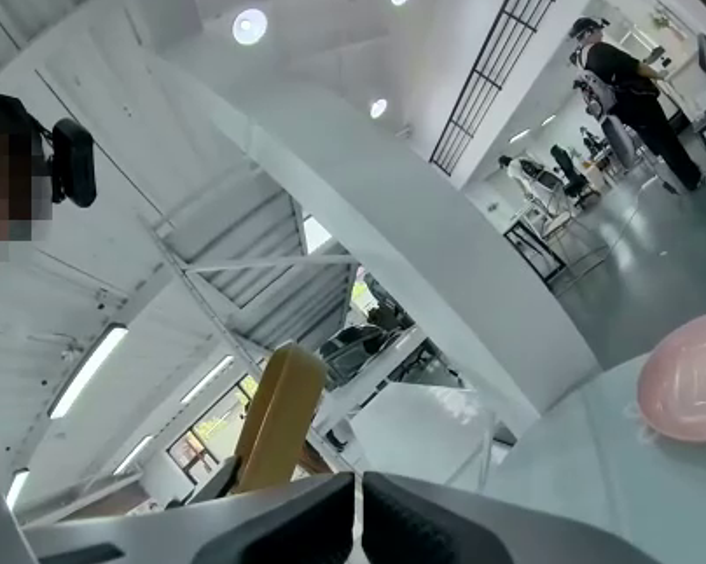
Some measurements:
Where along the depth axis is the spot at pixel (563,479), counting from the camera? roughly 284 mm
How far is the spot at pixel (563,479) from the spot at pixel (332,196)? roughly 742 mm
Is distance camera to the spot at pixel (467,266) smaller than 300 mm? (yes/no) no
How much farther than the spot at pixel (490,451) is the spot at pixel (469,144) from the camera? roughly 5204 mm
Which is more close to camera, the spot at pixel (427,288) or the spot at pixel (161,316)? the spot at pixel (427,288)
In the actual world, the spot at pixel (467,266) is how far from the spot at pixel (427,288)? roughly 107 mm
